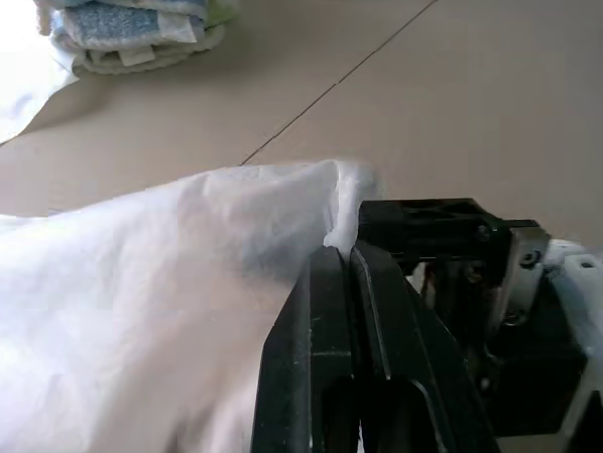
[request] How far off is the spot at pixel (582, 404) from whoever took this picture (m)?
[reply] 0.120 m, roughly.
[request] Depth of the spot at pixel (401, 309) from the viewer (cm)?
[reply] Depth: 6.7 cm.
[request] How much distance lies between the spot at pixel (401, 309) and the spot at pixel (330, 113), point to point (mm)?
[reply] That's roughly 270 mm.
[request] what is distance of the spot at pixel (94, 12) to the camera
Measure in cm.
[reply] 29.6 cm, roughly.
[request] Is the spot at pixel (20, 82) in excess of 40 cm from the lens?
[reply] No
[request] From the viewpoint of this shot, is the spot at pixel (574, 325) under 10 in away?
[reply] Yes
